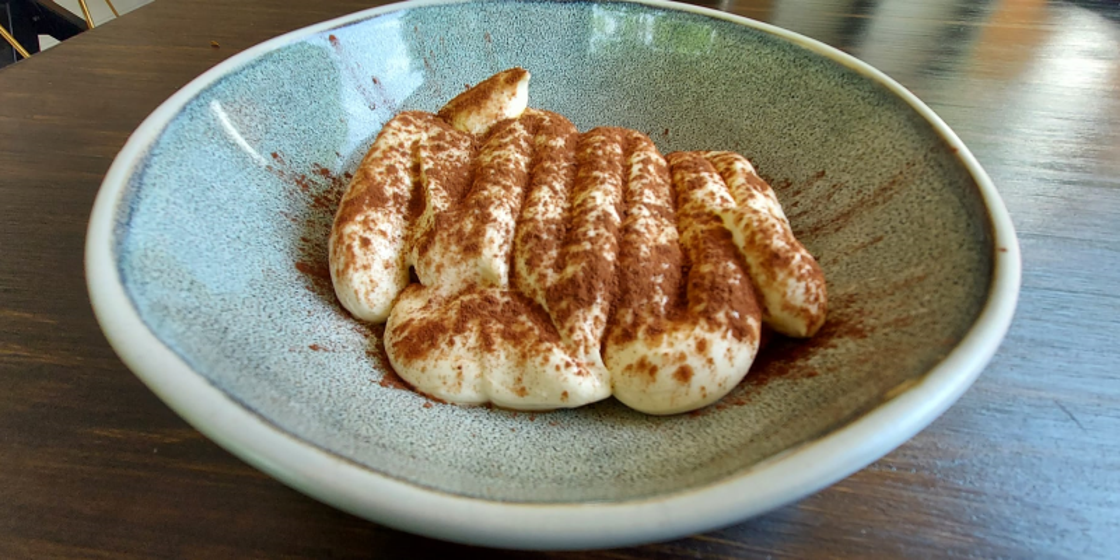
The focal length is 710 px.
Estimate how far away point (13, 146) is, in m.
0.226
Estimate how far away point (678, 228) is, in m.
0.181
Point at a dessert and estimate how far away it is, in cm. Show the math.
Pixel: (566, 258)
Endpoints: (335, 220), (826, 304)
Size in pixels = √((826 - 335)² + (304 - 220)²) = 498 px
Actual size ≈ 12.0 cm
Depth = focal length × actual size / size in pixels = 710 × 12.0 / 498 = 17.1 cm
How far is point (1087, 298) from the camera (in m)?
0.188
